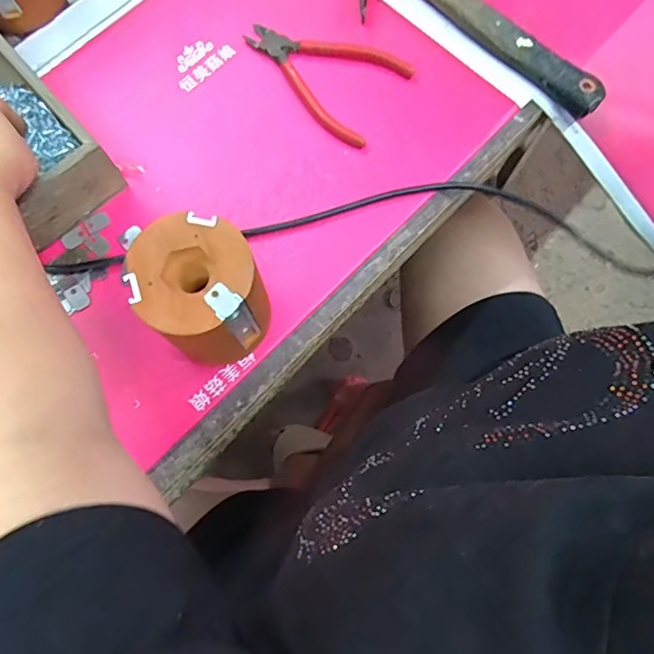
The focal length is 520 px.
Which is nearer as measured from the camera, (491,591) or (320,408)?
(491,591)

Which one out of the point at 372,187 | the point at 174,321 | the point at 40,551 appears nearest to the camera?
the point at 40,551

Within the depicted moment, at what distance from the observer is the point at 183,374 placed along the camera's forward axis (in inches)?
16.11

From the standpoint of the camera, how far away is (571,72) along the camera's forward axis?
1.445 ft

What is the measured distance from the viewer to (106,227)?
42.8 cm

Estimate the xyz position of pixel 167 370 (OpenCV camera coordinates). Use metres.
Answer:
(-0.125, 0.034, 0.406)

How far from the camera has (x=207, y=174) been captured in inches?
17.35

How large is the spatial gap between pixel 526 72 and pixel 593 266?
0.80 m

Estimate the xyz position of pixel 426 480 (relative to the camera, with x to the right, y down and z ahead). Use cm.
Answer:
(3.8, 5.9, 19.8)

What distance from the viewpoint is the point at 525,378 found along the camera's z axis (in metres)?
0.24

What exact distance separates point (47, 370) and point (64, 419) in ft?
0.08

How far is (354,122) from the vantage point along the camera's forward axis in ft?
1.48

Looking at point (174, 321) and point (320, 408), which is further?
point (320, 408)

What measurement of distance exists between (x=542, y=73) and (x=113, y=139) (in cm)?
37.3

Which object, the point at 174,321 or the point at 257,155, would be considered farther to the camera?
the point at 257,155

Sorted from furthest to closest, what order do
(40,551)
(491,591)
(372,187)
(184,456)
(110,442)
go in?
(372,187) > (184,456) > (110,442) > (40,551) > (491,591)

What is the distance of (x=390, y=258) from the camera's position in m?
0.43

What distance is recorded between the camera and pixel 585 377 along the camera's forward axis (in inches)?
8.81

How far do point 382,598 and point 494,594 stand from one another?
0.03 meters

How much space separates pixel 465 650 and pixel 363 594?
3.7cm

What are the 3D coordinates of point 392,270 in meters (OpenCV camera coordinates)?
(0.055, -0.047, 0.432)

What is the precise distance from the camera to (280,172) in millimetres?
442

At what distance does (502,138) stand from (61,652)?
1.504 feet
